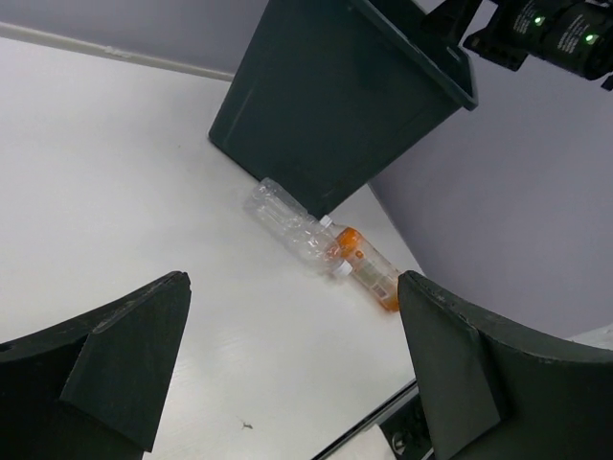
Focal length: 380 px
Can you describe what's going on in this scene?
Two plastic bottles, one clear and one with orange on it, lie on a white surface beside a dark bin. Black gripper fingers reach in from the bottom of the view, and part of a dark device with green lights shows at the top right. A plain greyish wall is in the background.

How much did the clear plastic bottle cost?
The photo can't show that.

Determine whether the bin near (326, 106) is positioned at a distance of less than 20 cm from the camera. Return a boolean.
False

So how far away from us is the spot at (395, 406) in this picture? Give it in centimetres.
Approximately 58.4 cm

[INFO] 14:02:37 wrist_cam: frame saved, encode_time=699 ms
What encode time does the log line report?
699 ms

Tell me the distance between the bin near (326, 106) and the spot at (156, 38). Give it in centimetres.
Approximately 39.1 cm

